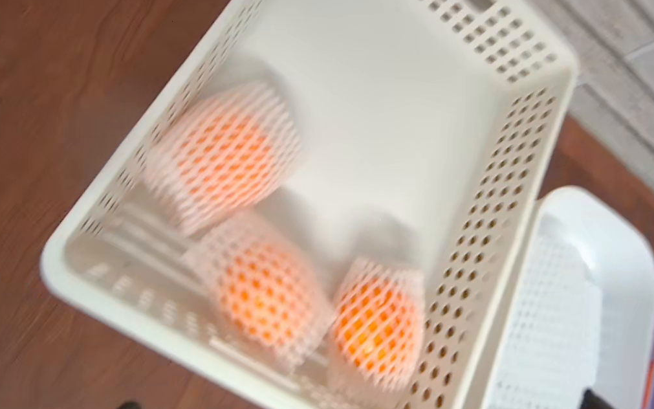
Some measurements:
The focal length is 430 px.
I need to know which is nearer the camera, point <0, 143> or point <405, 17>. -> point <0, 143>
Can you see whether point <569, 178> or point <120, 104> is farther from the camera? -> point <569, 178>
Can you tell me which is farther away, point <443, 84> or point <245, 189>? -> point <443, 84>
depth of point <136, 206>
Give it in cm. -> 31.5 centimeters
